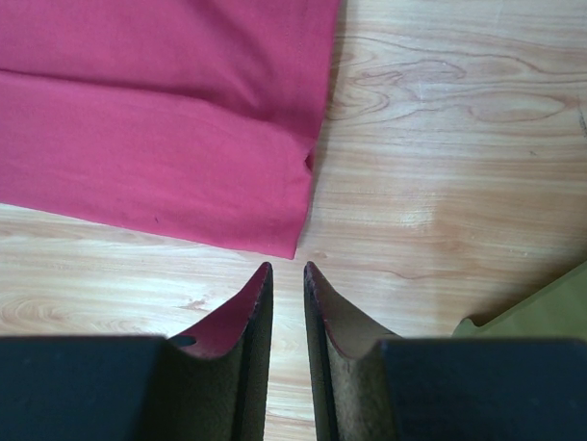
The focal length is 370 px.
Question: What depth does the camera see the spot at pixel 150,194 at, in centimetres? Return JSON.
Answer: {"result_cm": 24.1}

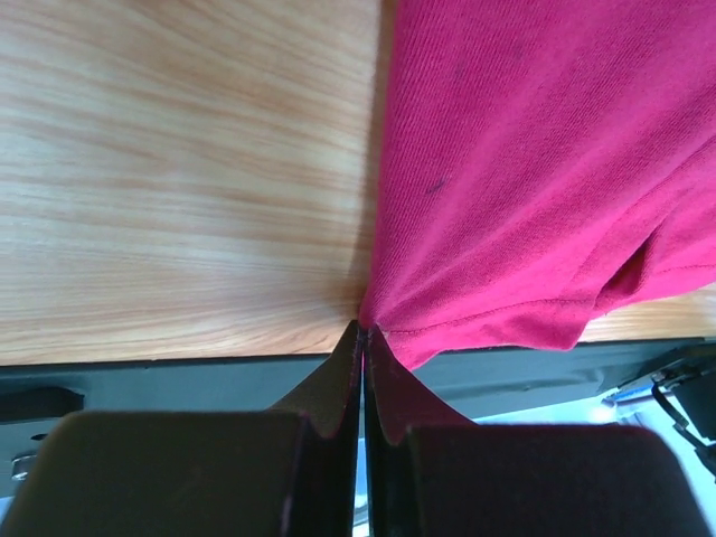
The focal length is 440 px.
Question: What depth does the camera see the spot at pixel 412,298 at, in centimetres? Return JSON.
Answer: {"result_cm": 13.7}

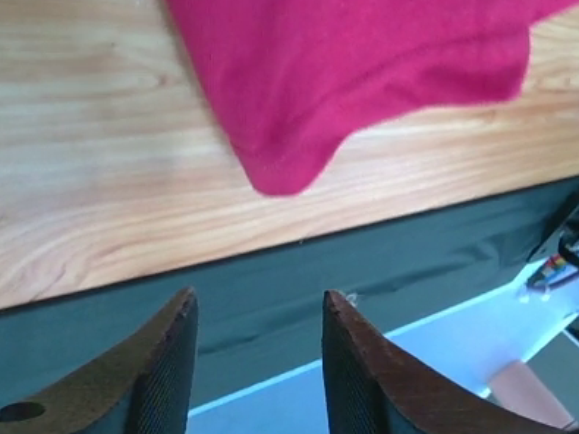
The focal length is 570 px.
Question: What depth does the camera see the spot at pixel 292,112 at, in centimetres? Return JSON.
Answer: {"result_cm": 16.4}

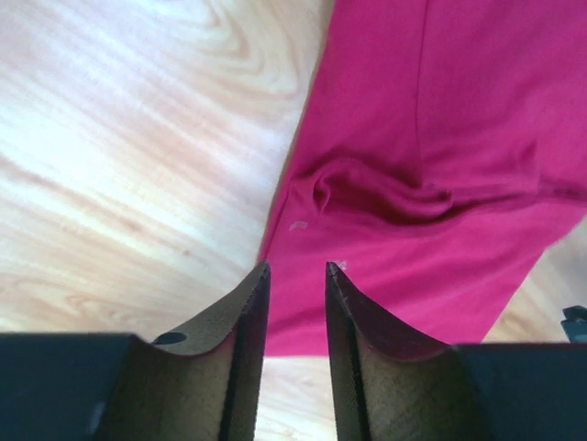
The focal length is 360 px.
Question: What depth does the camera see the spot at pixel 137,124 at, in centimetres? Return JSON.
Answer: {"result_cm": 18.3}

